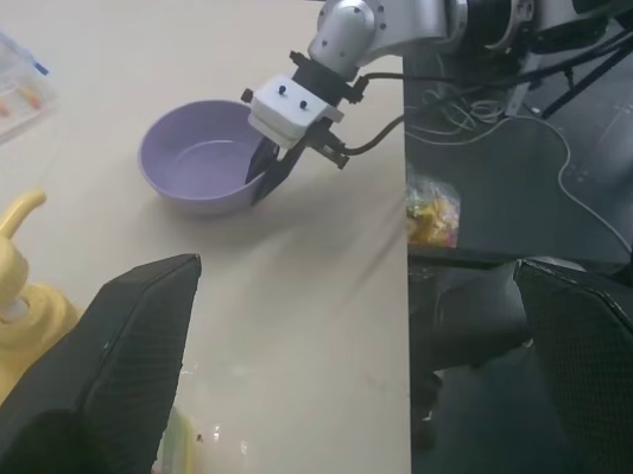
Between the spot at [305, 208] and the spot at [107, 374], the greater distance from the camera belongs to the spot at [305, 208].
Looking at the spot at [409, 418] and the spot at [599, 452], the one further back is the spot at [409, 418].
The spot at [341, 377] lies at roughly 39.0 centimeters from the camera.
